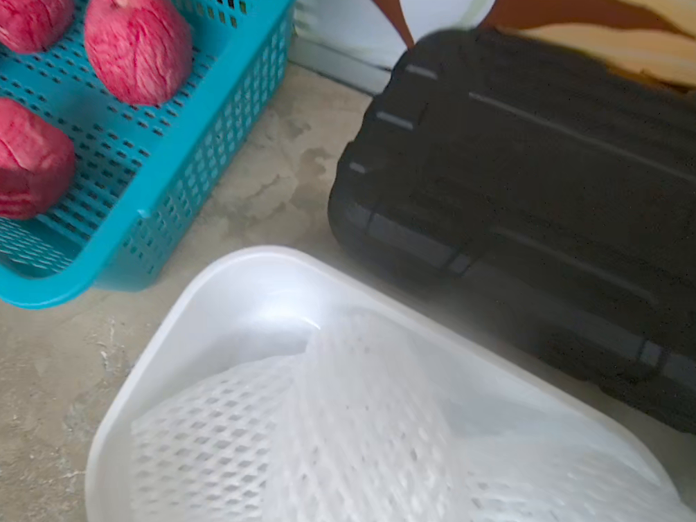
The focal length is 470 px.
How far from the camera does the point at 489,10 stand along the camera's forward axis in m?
0.312

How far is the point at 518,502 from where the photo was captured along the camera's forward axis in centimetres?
17.7

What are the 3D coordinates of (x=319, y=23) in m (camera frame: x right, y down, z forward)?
(-0.025, -0.172, 0.384)

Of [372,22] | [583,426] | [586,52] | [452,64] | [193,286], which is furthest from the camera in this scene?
[372,22]

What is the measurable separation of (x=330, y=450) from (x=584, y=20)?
0.856 feet

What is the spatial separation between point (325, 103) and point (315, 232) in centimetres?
9.6

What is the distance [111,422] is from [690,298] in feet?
0.883

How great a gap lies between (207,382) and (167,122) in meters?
0.199

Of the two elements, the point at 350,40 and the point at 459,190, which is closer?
the point at 459,190

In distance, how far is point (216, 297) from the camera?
245 millimetres

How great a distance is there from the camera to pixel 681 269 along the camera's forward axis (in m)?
0.230

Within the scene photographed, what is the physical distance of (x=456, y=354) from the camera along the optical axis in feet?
0.730

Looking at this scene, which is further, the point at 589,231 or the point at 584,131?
the point at 584,131

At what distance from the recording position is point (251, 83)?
291 mm

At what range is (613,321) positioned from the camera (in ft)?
0.727

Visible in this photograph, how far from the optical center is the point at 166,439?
211 millimetres

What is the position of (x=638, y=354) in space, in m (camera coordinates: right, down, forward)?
(0.126, 0.040, 0.221)

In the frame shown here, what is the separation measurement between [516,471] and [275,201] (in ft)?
0.699

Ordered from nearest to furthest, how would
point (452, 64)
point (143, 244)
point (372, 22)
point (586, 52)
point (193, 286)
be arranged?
point (193, 286), point (143, 244), point (452, 64), point (586, 52), point (372, 22)

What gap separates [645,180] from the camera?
0.247 metres

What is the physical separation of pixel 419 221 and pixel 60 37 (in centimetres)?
34.4

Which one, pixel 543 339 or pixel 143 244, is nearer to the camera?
pixel 543 339

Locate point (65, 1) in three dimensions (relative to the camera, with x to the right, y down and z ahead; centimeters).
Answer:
(-21.7, -18.5, 35.1)
